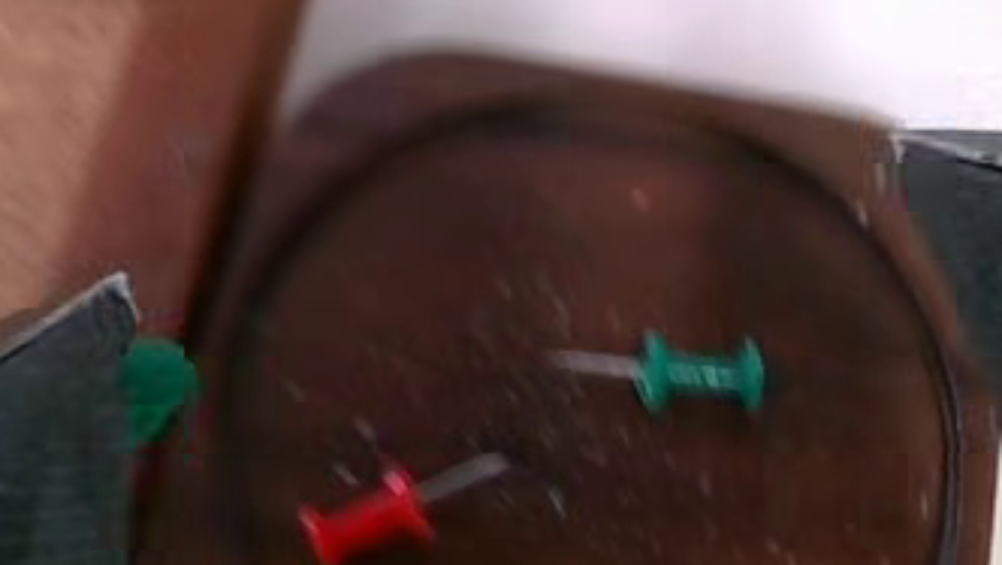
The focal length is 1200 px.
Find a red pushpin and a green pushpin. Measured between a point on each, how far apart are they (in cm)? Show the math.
Red pushpin: at (387, 515), depth ≈ 13.7 cm
Green pushpin: at (668, 376), depth ≈ 14.3 cm
Difference across the image ≈ 3.7 cm
Depth difference = 14.3 − 13.7 = 0.6 cm
Straight-line distance = √(difference across the image² + depth difference²) = √(3.7² + 0.6²) = 3.7 cm
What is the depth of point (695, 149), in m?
0.15
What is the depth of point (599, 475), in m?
0.14
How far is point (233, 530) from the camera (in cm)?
13.6
